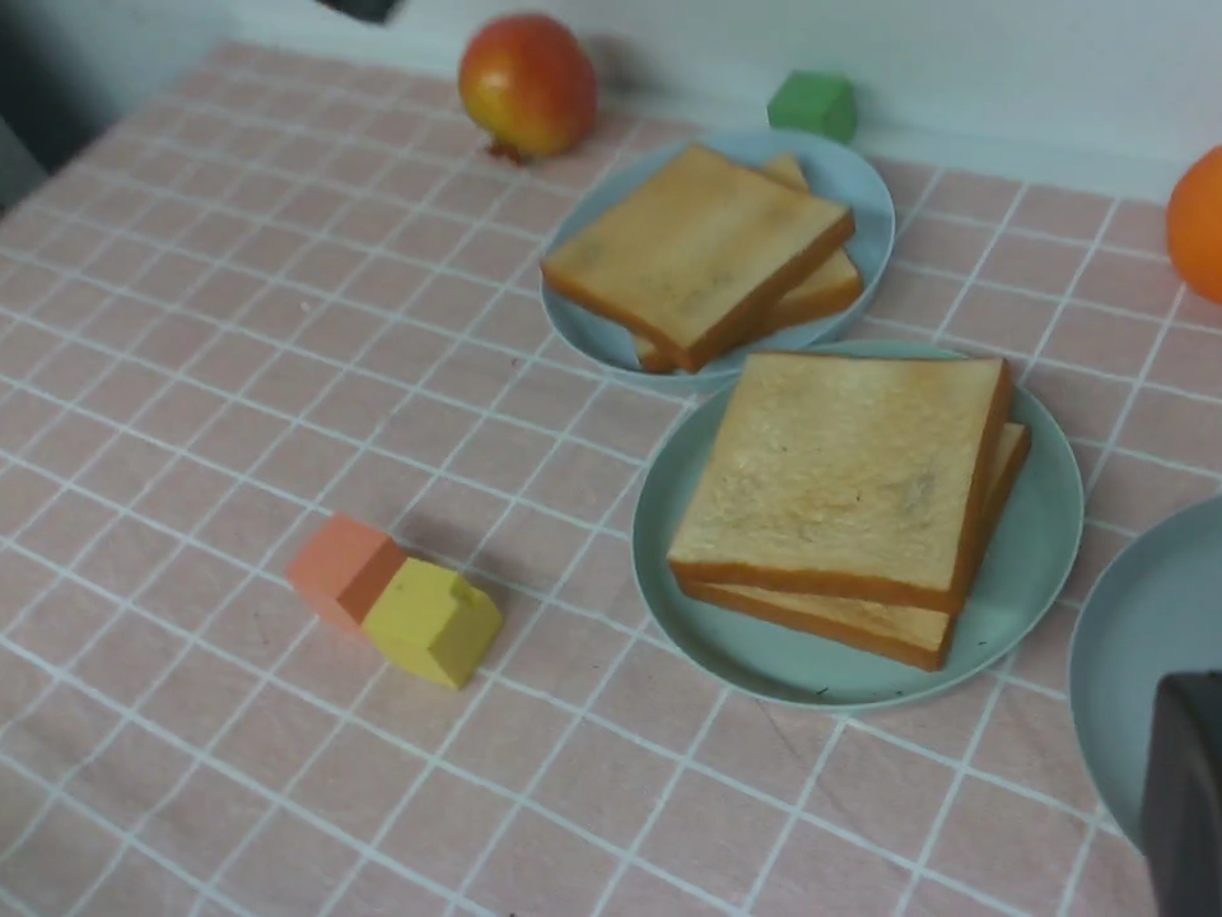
Is the orange block's width bigger than 3 inches? Format: JSON Answer: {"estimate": false}
Which of the orange block or the pale-blue plate at x=842, y=176 is the shorter distance from the camera? Format: JSON Answer: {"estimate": "orange block"}
What's the straight distance from the orange block at x=344, y=568 over to the pale-blue plate at x=842, y=176, in inches? Format: JSON Answer: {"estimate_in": 12.5}
